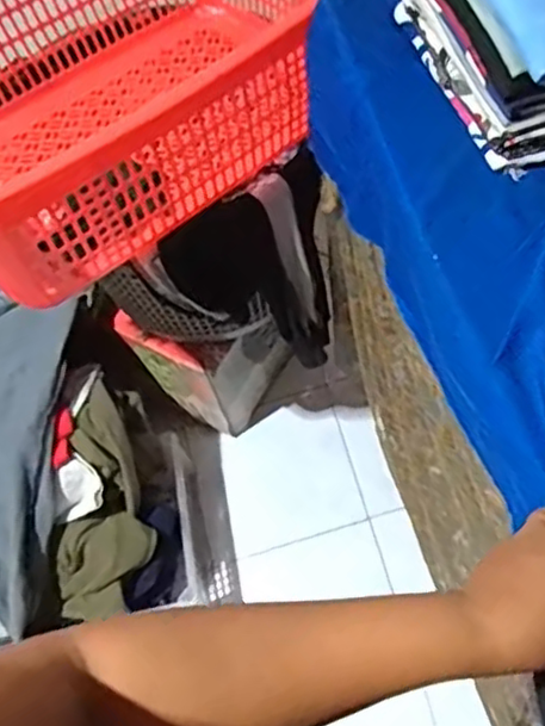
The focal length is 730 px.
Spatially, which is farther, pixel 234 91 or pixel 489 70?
pixel 234 91

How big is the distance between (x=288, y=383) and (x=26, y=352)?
52.3cm

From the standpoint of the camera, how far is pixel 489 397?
0.578 meters

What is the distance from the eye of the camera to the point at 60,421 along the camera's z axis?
1.183m

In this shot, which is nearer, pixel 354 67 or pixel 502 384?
pixel 502 384

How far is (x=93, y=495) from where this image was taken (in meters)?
1.183

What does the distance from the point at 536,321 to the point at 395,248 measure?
0.596 ft

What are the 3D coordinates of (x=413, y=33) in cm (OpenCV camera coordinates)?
(14.9, -34.7, 76.4)

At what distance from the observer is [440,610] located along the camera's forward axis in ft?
1.253

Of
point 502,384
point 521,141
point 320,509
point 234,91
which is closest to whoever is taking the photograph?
point 502,384

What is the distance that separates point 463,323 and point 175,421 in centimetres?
95.5

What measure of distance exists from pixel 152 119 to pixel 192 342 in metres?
0.564

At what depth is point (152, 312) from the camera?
1.225m

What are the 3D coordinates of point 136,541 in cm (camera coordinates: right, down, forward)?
(-21.3, 28.6, 120.7)

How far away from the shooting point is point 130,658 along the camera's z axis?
347 millimetres

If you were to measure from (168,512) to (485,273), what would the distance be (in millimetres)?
834

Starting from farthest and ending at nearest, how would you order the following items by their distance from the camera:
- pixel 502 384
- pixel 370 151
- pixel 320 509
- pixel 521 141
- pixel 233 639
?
pixel 320 509 > pixel 370 151 > pixel 521 141 > pixel 502 384 > pixel 233 639

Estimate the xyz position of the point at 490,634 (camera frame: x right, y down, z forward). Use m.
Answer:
(0.114, 0.142, 0.370)

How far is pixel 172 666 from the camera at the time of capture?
34.9cm

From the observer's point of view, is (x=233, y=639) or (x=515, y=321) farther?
(x=515, y=321)

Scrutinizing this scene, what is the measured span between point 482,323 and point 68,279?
0.519m

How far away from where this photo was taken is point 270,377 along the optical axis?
151.1 cm

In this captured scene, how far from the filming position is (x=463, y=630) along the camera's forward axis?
1.222ft
